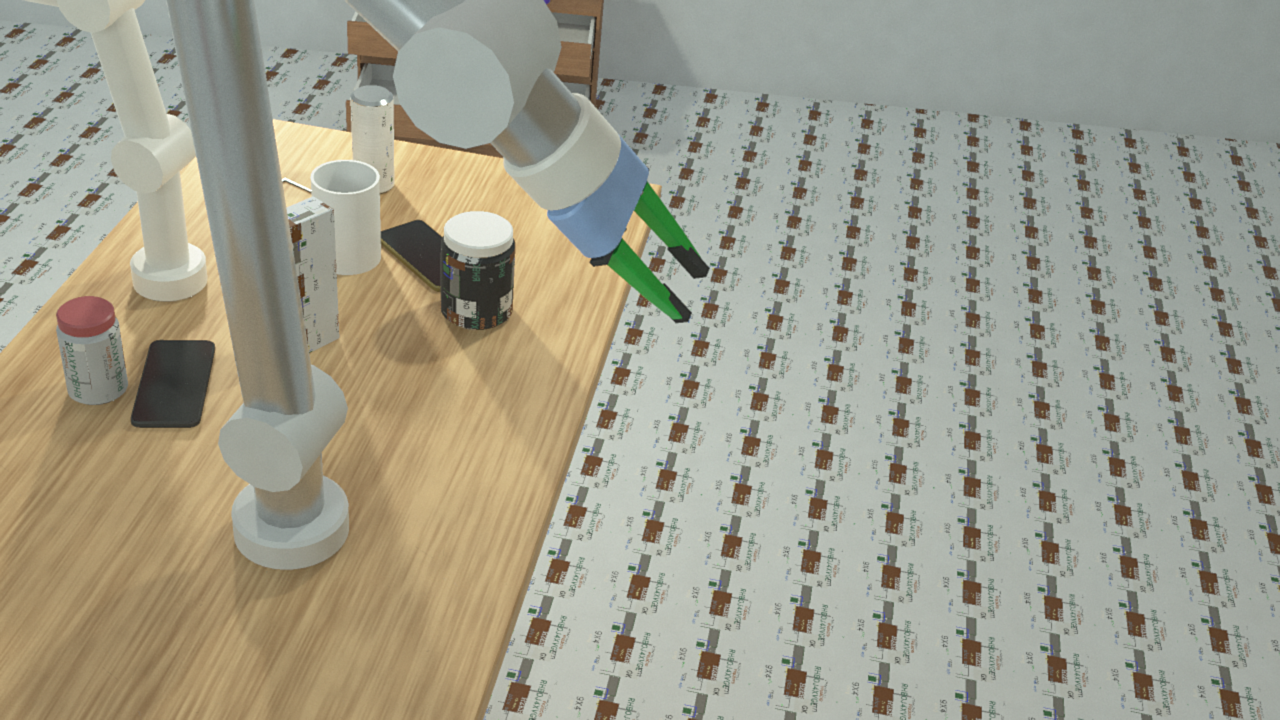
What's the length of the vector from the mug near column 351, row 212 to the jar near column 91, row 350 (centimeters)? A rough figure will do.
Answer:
I get 35 centimeters.
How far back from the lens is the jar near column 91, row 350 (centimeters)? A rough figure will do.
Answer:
About 149 centimeters from the camera.
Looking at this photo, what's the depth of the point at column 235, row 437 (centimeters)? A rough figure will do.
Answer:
The depth is 130 centimeters.
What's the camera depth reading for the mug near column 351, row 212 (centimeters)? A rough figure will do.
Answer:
172 centimeters from the camera.
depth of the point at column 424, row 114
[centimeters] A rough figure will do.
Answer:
95 centimeters or so.
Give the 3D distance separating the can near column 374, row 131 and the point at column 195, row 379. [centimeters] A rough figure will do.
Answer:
About 44 centimeters apart.
